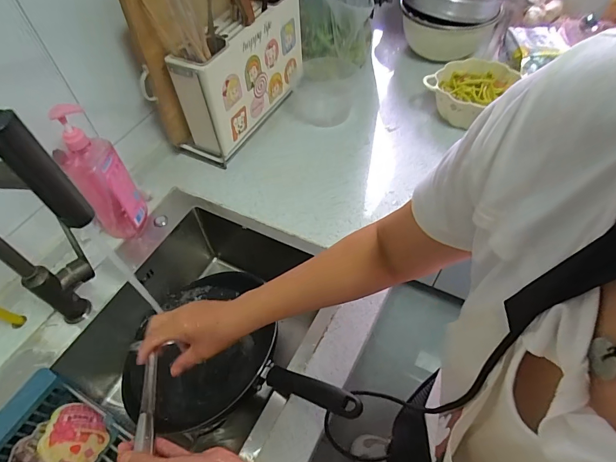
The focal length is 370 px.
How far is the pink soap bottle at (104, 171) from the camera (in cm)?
67.9
